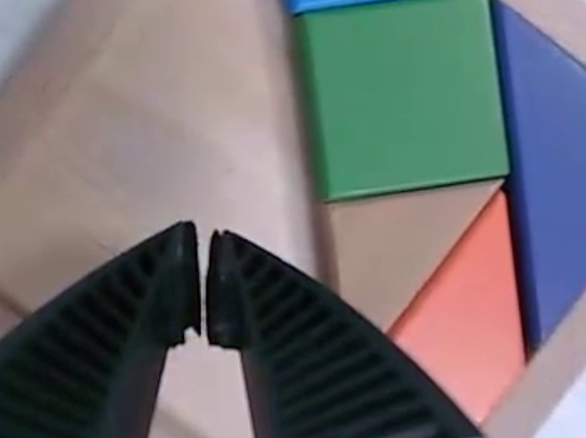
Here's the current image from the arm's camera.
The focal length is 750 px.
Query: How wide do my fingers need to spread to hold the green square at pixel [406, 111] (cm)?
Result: Something like 3.5 centimetres.
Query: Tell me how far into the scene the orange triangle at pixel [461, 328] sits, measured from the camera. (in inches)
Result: Estimated at 5.6 inches.
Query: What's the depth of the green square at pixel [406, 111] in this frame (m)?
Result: 0.139 metres.
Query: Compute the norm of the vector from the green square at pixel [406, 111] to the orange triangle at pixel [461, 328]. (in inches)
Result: Somewhere around 1.7 inches.
